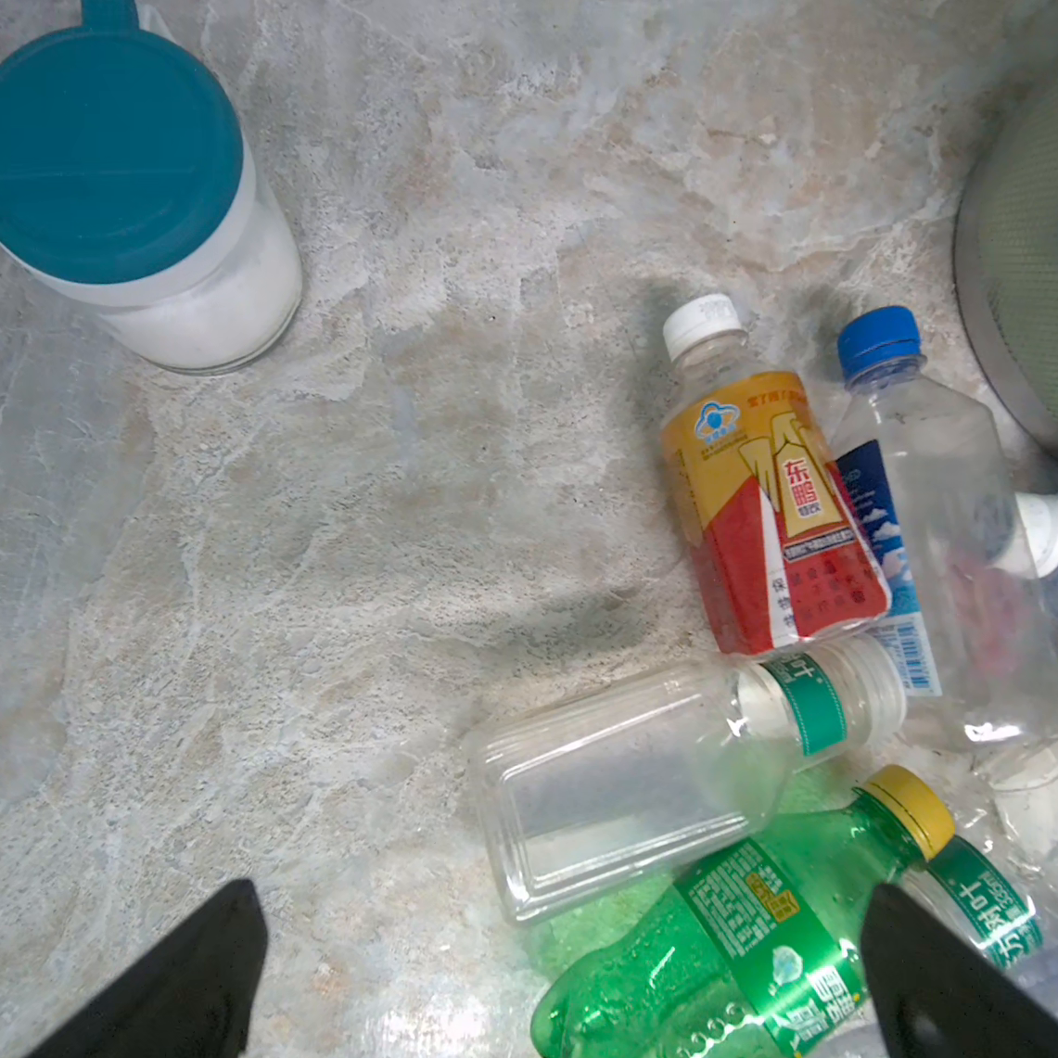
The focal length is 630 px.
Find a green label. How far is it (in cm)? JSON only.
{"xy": [794, 966], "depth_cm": 19.4}
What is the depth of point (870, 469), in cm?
23.7
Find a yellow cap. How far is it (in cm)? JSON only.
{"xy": [893, 784], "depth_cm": 22.7}
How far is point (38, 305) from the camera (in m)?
0.273
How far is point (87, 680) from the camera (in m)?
0.250
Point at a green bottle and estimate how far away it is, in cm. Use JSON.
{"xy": [701, 1005], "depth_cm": 19.6}
